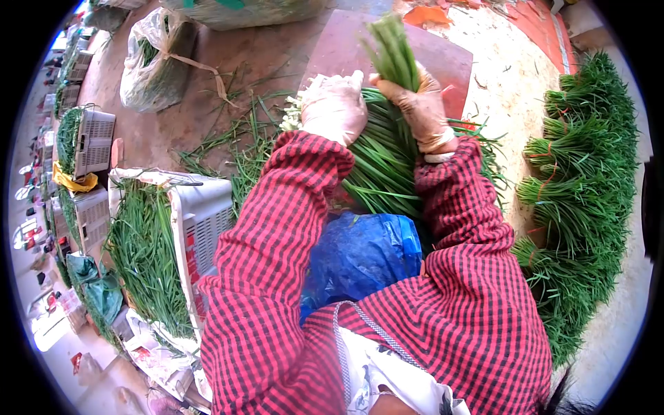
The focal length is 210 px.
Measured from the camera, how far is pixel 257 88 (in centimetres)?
66.6

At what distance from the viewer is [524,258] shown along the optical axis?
56.8 centimetres

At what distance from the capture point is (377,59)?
212mm

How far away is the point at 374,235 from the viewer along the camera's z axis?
0.288m

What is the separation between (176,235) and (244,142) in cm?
43.9

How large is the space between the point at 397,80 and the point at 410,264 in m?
0.254

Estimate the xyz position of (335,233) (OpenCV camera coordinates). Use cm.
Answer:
(0.1, 3.4, 31.4)

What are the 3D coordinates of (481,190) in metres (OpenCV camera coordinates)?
(0.205, -0.027, 0.245)

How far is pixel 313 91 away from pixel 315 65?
0.141 m

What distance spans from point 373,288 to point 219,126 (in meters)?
0.790

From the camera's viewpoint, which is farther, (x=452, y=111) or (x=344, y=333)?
(x=452, y=111)

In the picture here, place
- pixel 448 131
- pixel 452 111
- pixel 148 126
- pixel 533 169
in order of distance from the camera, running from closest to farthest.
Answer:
1. pixel 448 131
2. pixel 452 111
3. pixel 533 169
4. pixel 148 126

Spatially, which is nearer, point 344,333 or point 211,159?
point 344,333

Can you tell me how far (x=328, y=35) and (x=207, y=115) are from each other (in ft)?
2.088

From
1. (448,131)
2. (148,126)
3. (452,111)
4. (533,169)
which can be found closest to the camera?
(448,131)

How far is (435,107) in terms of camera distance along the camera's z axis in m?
0.224

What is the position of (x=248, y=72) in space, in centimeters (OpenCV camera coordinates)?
(-34.3, -54.6, 65.8)

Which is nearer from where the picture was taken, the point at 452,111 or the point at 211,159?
the point at 452,111

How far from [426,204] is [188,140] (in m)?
0.962

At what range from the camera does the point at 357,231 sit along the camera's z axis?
0.299 metres

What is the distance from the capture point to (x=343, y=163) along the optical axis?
25.2cm

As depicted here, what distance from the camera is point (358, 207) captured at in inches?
15.76

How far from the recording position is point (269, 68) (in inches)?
25.26
